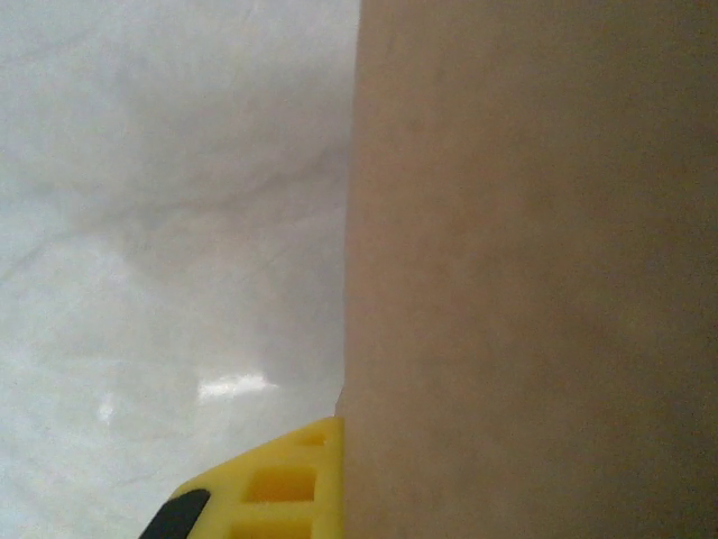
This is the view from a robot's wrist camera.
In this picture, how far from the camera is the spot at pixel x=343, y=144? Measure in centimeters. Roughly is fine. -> Somewhere near 15 cm.
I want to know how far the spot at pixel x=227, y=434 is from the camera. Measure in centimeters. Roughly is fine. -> 17 cm from the camera.
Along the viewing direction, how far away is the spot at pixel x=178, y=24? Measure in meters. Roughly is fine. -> It's about 0.12 m away.
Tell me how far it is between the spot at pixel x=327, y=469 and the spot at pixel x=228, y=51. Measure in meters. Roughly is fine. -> Approximately 0.12 m.
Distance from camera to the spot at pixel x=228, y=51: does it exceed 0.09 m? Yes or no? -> Yes
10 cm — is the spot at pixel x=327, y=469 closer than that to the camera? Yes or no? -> Yes
